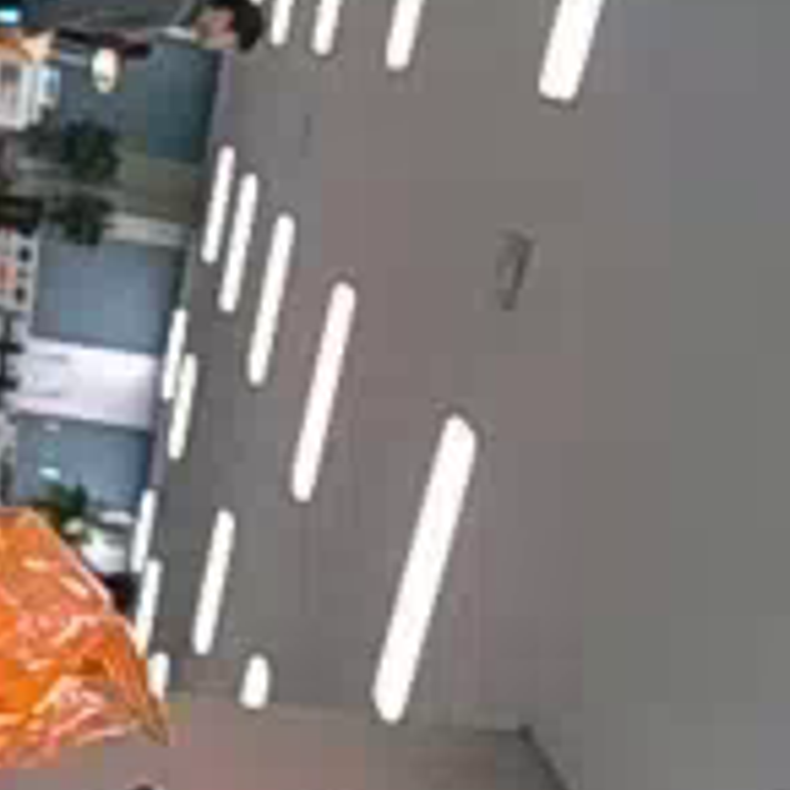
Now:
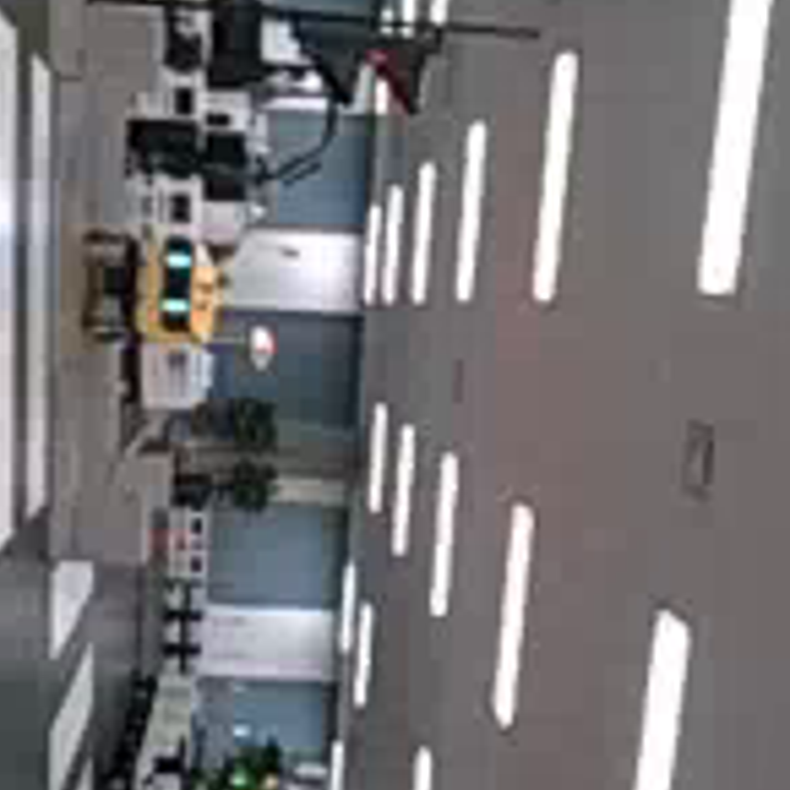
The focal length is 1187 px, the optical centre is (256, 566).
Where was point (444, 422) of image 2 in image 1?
[286, 179]
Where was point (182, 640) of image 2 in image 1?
[0, 372]
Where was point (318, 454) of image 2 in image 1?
[161, 192]
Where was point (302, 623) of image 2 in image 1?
[125, 367]
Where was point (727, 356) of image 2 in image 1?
[555, 165]
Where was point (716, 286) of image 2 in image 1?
[557, 89]
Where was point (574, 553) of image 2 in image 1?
[386, 343]
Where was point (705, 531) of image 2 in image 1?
[506, 343]
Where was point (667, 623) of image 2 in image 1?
[457, 430]
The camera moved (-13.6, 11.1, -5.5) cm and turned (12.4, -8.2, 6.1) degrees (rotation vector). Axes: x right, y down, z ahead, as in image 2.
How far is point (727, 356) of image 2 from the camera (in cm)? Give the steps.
In image 1: (555, 165)
Lens distortion: small
Without the rotation = (555, 165) rotated by (-12.4, 8.2, -6.1) degrees = (692, 387)
Parallax in x = 692 - 727 = -35 px
Pixels from centre = 692 - 256 = 436 px
Depth = (focal length * move right - pixels from centre * move ahead) / parallax = (1187 * (-13.6) - 436 * (-5.5)) / (-35) = (-16143.2 - (-2398)) / (-35) = -13745.2 / (-35) = 392.7 cm
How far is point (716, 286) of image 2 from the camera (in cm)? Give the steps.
In image 1: (557, 89)
Lens distortion: small
Without the rotation = (557, 89) rotated by (-12.4, 8.2, -6.1) degrees = (681, 317)
Parallax in x = 681 - 716 = -35 px
Pixels from centre = 681 - 256 = 425 px
Depth = (focal length * move right - pixels from centre * move ahead) / parallax = (1187 * (-13.6) - 425 * (-5.5)) / (-35) = (-16143.2 - (-2337.5)) / (-35) = -13805.7 / (-35) = 394.4 cm
